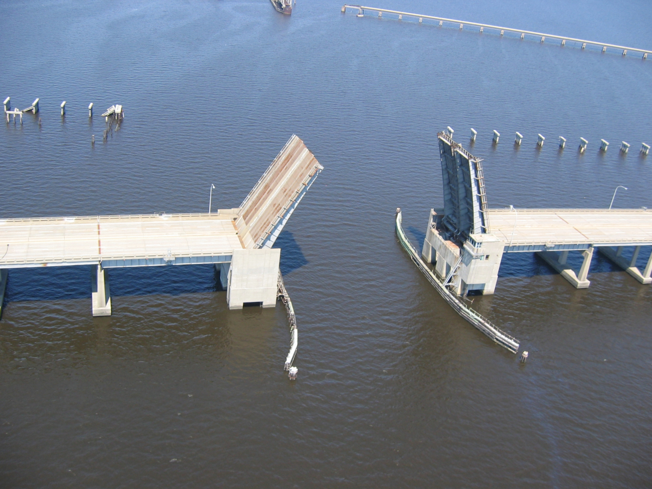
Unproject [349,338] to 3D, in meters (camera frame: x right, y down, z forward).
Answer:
(2.74, 11.10, 72.88)

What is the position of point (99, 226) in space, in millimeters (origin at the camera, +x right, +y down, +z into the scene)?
(-28223, -2245, 77000)

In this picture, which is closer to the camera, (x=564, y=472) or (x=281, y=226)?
(x=564, y=472)

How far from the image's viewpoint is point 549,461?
58.8m

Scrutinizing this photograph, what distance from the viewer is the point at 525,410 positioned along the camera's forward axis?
212 feet

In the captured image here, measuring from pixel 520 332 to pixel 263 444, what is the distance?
123 feet

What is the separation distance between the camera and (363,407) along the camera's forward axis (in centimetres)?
6291

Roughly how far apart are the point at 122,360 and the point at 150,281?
15.9m

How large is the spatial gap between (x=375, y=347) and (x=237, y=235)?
22.5 m

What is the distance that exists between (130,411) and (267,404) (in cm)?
1314

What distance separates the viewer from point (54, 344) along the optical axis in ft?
219

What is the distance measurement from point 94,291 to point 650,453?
61.5 meters

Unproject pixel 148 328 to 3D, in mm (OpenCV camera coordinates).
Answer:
(-20384, 9687, 71188)

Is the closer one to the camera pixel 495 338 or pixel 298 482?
pixel 298 482

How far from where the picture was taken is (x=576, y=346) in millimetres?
76062

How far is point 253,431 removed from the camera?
58.7m

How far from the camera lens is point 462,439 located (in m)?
60.5

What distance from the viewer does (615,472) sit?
191ft

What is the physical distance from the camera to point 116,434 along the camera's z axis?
56.7 metres

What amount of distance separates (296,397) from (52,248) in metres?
33.0

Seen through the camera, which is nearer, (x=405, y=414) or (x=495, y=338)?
(x=405, y=414)
